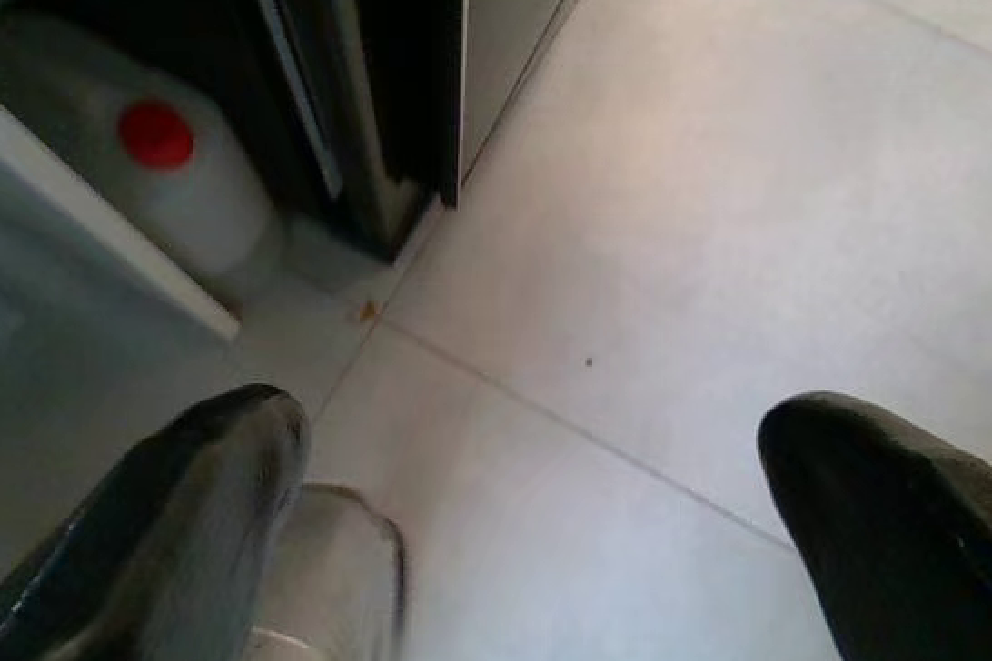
| gripper opening for the red cap at pixel x=160, y=138 (cm) | 4.5 |
